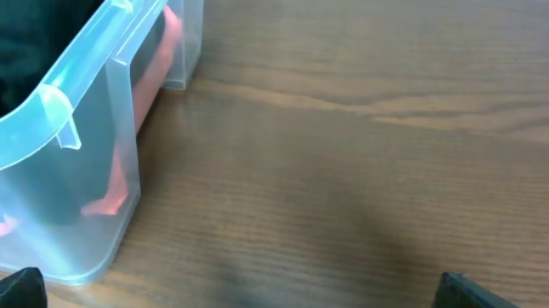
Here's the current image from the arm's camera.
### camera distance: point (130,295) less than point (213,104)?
Yes

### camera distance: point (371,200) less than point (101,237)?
No

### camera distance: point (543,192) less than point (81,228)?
No

